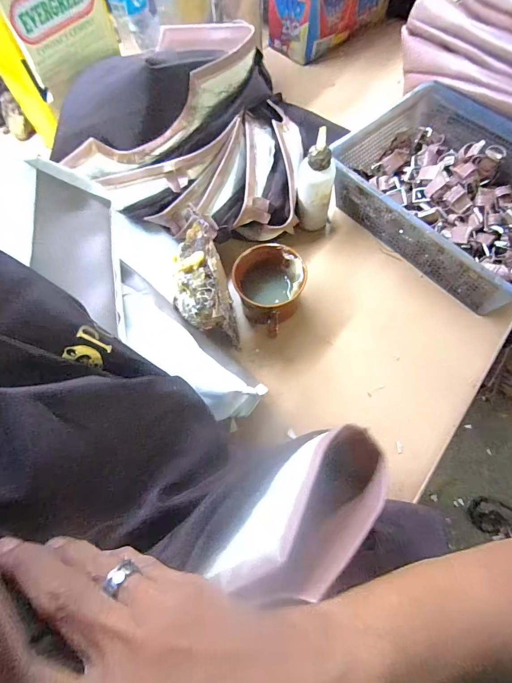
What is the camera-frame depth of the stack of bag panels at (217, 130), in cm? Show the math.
Edges: (56, 130), (347, 132)
Physical span across the view ≈ 38.2 cm
Apparent span = √((347 - 56)² + (132 - 130)²) = 291 px
Focal length ≈ 360 px
Depth = focal length · physical span / apparent span = 360 · 38.2 / 291 = 47.3 cm
